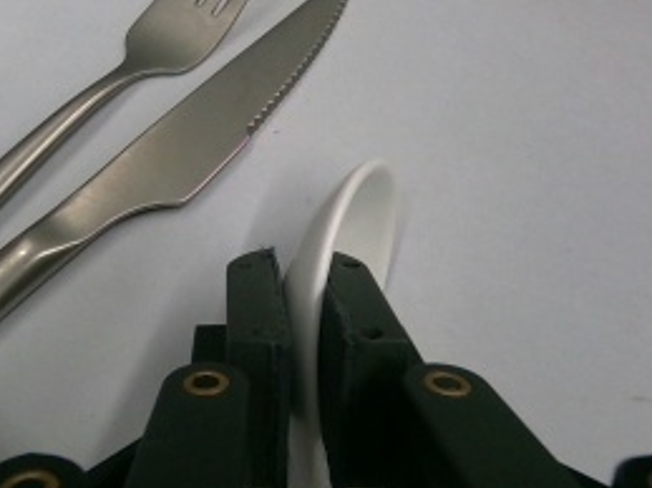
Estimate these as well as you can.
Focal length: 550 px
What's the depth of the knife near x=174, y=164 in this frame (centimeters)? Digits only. 13.1
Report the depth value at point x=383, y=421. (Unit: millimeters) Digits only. 77
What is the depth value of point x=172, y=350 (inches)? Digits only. 4.6
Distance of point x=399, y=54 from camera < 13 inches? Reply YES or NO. YES.
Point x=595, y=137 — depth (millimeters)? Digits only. 166
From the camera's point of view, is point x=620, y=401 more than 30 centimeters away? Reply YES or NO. NO.
